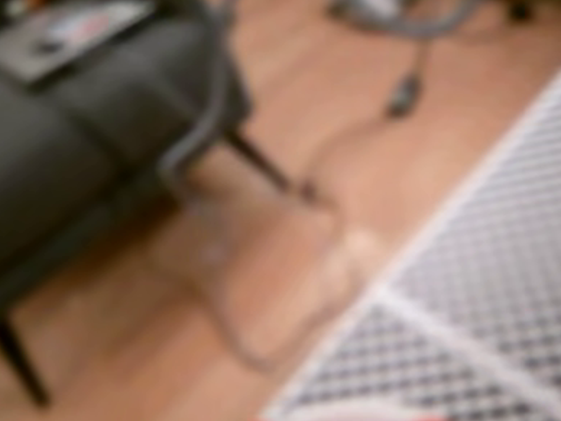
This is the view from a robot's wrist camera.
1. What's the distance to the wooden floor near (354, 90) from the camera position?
111.9 centimeters.
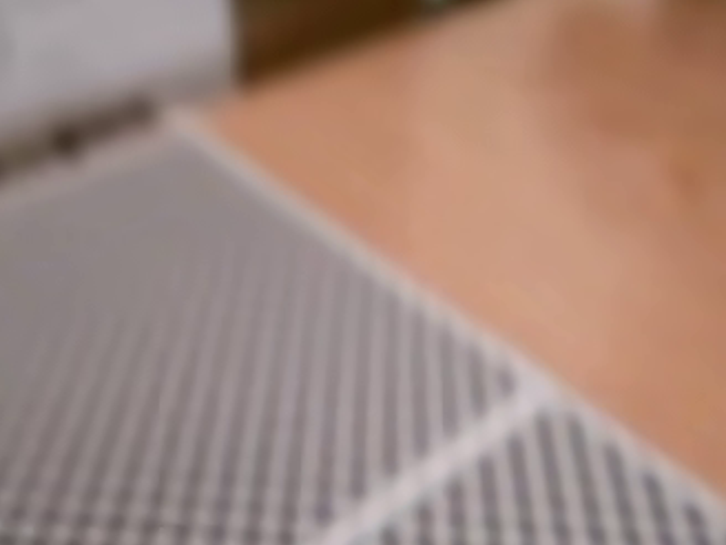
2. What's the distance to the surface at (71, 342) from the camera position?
24.4 centimeters.
